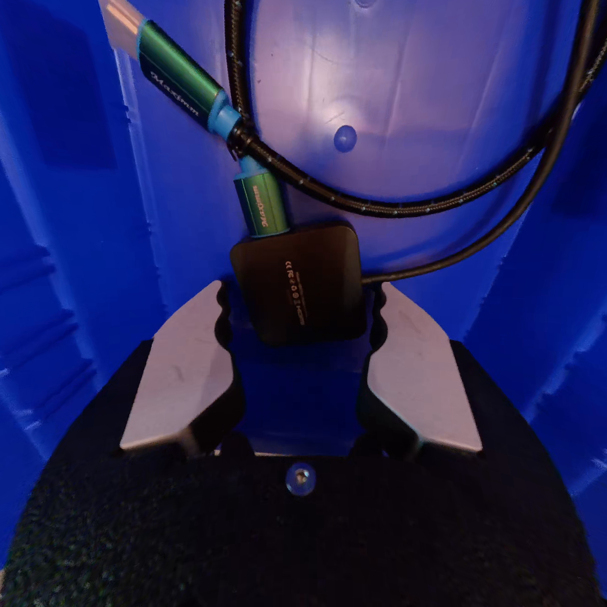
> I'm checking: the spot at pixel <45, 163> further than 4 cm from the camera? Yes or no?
Yes.
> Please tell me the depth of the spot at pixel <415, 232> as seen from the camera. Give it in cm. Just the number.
13.0
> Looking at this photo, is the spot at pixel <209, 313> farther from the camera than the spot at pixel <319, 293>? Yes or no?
No.
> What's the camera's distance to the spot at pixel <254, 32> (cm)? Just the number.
9.4
